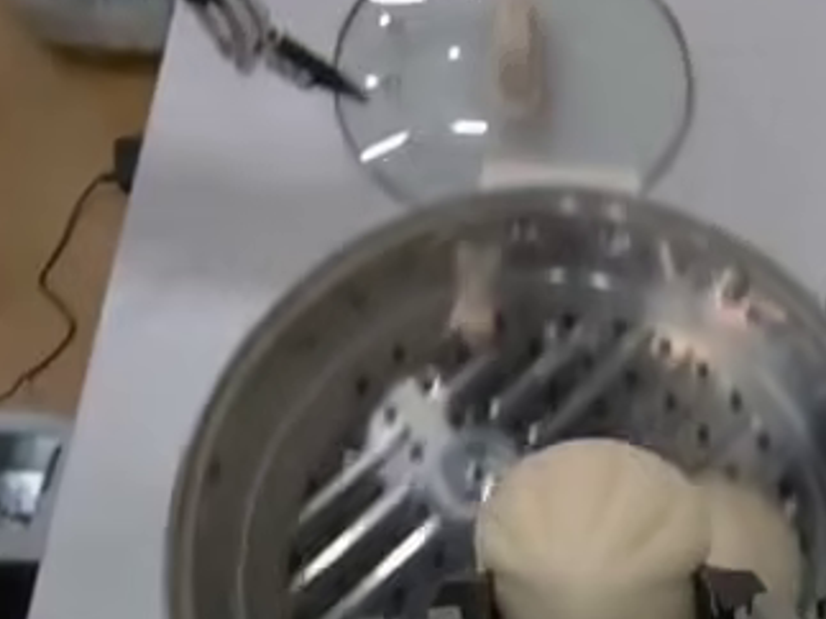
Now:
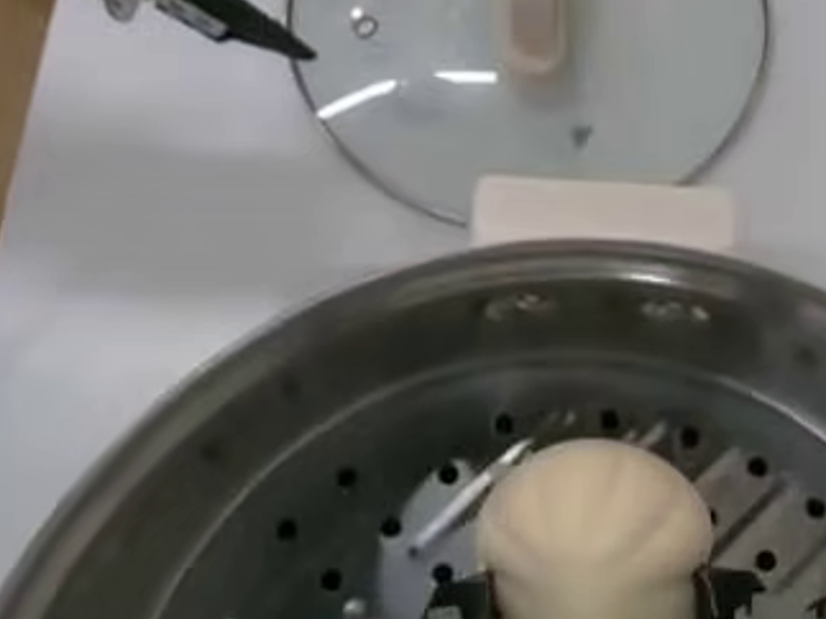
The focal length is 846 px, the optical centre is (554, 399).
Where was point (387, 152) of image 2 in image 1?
[410, 174]
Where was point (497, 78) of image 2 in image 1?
[487, 128]
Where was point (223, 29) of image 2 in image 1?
[310, 79]
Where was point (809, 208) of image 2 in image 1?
[722, 214]
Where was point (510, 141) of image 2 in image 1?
[500, 168]
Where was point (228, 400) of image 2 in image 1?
[341, 283]
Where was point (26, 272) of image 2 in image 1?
[142, 265]
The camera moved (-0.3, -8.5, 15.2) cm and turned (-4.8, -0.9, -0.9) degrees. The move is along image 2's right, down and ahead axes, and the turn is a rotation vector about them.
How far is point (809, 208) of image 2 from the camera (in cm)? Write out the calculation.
Match in image 1: (722, 214)
Lens distortion: small
Without the rotation = (722, 214) rotated by (4.8, 0.9, 0.9) degrees = (743, 140)
Shift in y = 140 − 208 = -68 px
Pixels from centre = 140 − 399 = -259 px
Depth = (focal length × move down − pixels from centre × move ahead) / shift = (846 × (-8.5) − (-259) × 15.2) / (-68) = (-7191 − (-3936.8)) / (-68) = -3254.2 / (-68) = 47.9 cm
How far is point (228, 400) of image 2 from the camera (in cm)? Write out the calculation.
Match in image 1: (341, 283)
Lens distortion: small
Without the rotation = (341, 283) rotated by (4.8, 0.9, 0.9) degrees = (354, 207)
Shift in y = 207 − 400 = -193 px
Pixels from centre = 207 − 399 = -192 px
Depth = (focal length × move down − pixels from centre × move ahead) / shift = (846 × (-8.5) − (-192) × 15.2) / (-193) = (-7191 − (-2918.4)) / (-193) = -4272.6 / (-193) = 22.1 cm
